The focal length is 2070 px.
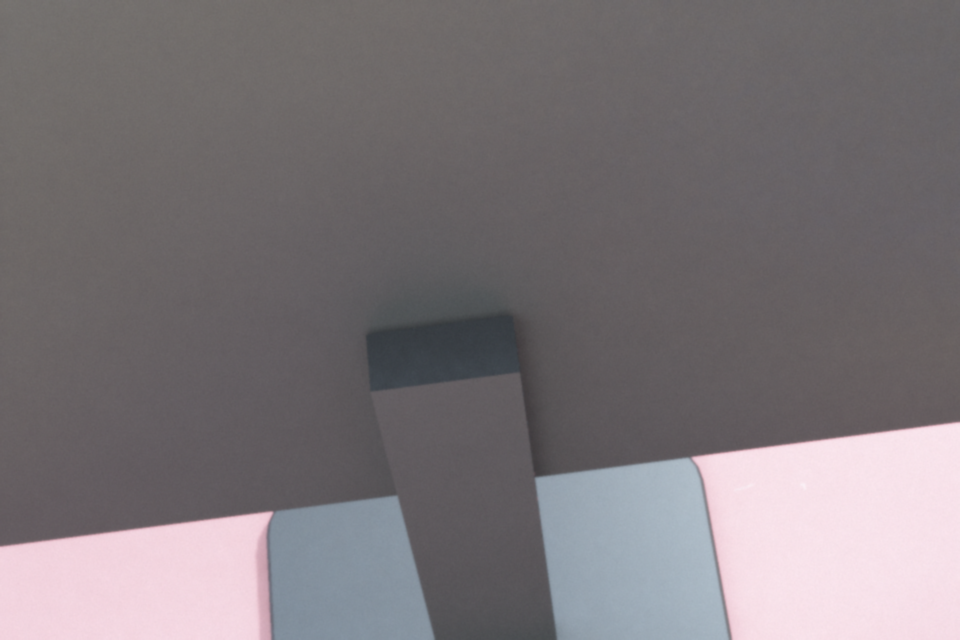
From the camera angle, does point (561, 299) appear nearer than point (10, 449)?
Yes

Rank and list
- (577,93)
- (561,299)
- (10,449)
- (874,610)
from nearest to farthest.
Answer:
(577,93) < (561,299) < (10,449) < (874,610)

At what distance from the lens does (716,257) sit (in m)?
0.75

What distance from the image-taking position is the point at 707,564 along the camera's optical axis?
1.00m

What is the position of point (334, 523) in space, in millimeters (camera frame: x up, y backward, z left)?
(-101, -1033, 73)

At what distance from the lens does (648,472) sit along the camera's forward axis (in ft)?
3.39

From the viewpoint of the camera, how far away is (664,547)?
1.01 m

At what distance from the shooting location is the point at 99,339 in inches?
29.81

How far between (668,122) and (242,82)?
142 mm

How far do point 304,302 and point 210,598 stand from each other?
321mm

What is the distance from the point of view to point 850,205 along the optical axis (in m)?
0.73

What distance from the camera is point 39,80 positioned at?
63.5cm

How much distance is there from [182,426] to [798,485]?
1.161 feet

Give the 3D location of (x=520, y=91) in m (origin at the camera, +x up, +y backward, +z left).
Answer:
(0.073, -0.662, -0.013)

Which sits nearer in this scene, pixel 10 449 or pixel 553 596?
pixel 10 449

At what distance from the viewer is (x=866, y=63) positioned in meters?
0.67

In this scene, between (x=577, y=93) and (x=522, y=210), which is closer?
(x=577, y=93)

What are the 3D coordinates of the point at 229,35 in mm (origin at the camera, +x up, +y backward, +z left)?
(86, -626, 76)

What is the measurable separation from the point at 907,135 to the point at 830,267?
7.8 cm

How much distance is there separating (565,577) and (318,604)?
4.76 inches

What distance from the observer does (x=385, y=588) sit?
1011 mm

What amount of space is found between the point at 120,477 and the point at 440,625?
0.561 feet

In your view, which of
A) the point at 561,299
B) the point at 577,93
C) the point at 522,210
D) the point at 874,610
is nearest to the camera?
the point at 577,93
